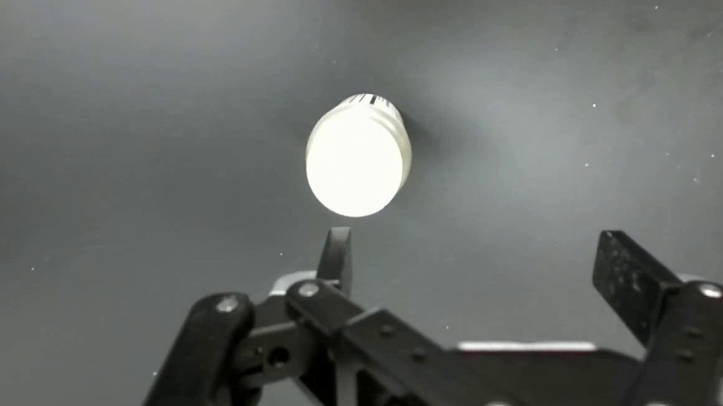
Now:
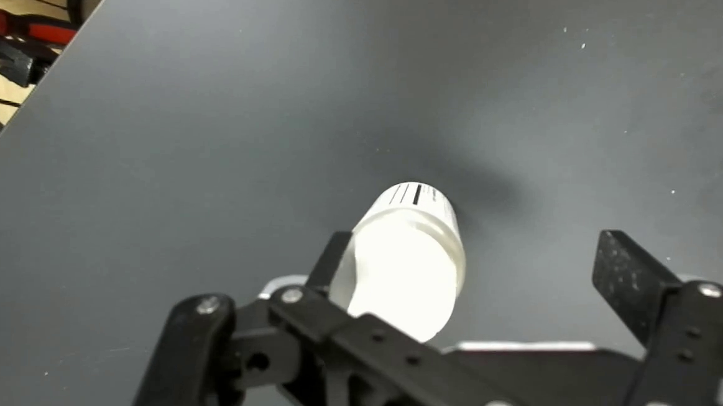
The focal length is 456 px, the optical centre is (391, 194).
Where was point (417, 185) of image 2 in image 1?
[374, 95]
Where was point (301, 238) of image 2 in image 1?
[265, 145]
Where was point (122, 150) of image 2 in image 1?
[90, 58]
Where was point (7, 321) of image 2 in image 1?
out of view
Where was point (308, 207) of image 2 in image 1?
[270, 116]
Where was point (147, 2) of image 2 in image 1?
out of view
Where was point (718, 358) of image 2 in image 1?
on the gripper
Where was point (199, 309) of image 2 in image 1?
on the gripper
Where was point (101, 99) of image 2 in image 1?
[64, 7]
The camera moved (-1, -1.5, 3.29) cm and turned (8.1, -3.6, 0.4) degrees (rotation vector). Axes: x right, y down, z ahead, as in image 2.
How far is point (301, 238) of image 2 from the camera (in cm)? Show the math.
Match in image 1: (265, 145)
Lens distortion: small
With the camera's turn undone = (265, 145) rotated by (-8.1, 3.6, -0.4) degrees = (296, 211)
Shift in y = 211 - 238 = -27 px
Pixels from centre = 211 - 194 = 17 px
Depth = (focal length × move down - pixels from centre × move ahead) / shift = (456 × (-1.5) - 17 × 3.29) / (-27) = (-684 - 55.93) / (-27) = -739.93 / (-27) = 27.4 cm
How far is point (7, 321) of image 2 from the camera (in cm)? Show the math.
Match in image 1: out of view, so can't triangulate
Depth by eye ≈ 28.6 cm
